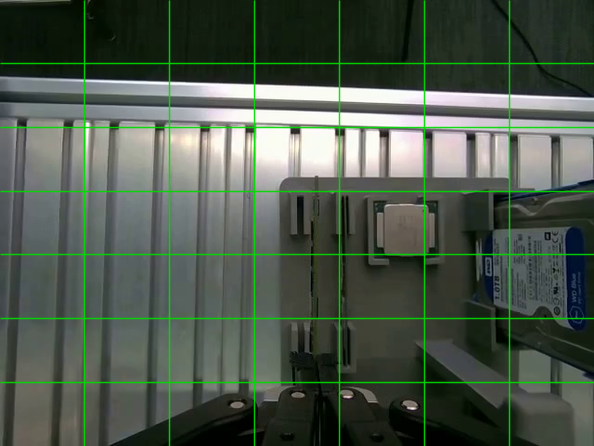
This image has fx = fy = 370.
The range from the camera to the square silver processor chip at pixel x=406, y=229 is 300 mm.
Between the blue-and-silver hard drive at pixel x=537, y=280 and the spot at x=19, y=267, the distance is 401 mm.
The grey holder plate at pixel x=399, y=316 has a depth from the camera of 311 mm.
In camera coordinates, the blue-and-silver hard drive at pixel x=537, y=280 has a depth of 234 mm.
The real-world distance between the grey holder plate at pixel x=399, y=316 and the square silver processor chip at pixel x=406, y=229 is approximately 75 mm.
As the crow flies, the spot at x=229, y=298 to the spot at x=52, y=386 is 167 mm.
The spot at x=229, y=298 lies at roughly 314 mm from the camera.
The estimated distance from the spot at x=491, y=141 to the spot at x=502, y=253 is 115 mm.
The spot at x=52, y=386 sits 307 mm from the camera.
